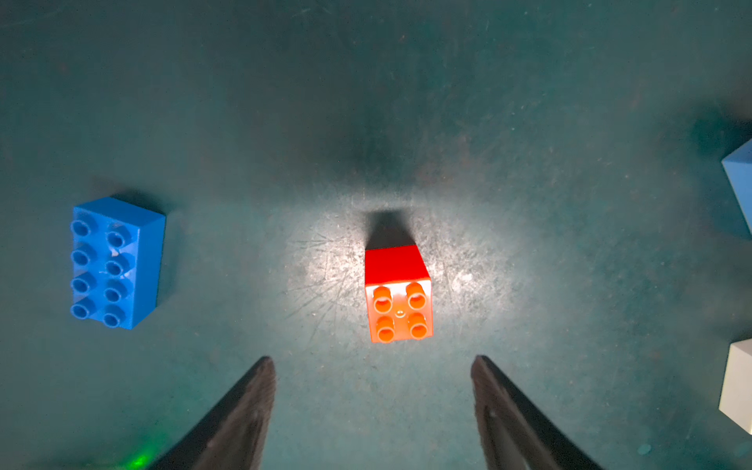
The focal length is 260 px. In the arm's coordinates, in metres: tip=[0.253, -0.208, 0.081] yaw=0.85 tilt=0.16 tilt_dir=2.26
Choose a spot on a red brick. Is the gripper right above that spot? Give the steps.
Red brick: pixel (397, 299)
Where the gripper would land: (371, 318)
Error right in the image: about 0.013 m
Error up in the image: about 0.008 m
Image right, in the arm's axes = (cos(yaw), sin(yaw)) = (cos(0.85), sin(0.85)) = (0.660, 0.751)
Image up, in the arm's axes = (-sin(yaw), cos(yaw)) = (-0.751, 0.660)
Move = error right * image right + error up * image up = 0.013 * (0.660, 0.751) + 0.008 * (-0.751, 0.660) = (0.003, 0.015) m
Goal = tip + move = (0.253, -0.208) + (0.003, 0.015) = (0.256, -0.193) m
Distance to move = sqrt(0.003^2 + 0.015^2) = 0.015 m
Lined up (within 0.02 m)? 0.015 < 0.02, so yes
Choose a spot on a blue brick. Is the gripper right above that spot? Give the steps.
Blue brick: pixel (115, 264)
Where the gripper would land: (371, 318)
Error right in the image: about -0.136 m
Error up in the image: about 0.017 m
Image right, in the arm's axes = (cos(yaw), sin(yaw)) = (cos(0.85), sin(0.85)) = (0.660, 0.751)
Image up, in the arm's axes = (-sin(yaw), cos(yaw)) = (-0.751, 0.660)
Move = error right * image right + error up * image up = -0.136 * (0.660, 0.751) + 0.017 * (-0.751, 0.660) = (-0.103, -0.091) m
Goal = tip + move = (0.253, -0.208) + (-0.103, -0.091) = (0.150, -0.299) m
Distance to move = sqrt((-0.103)^2 + (-0.091)^2) = 0.137 m
Lined up (within 0.02 m)? 0.137 >= 0.02, so no
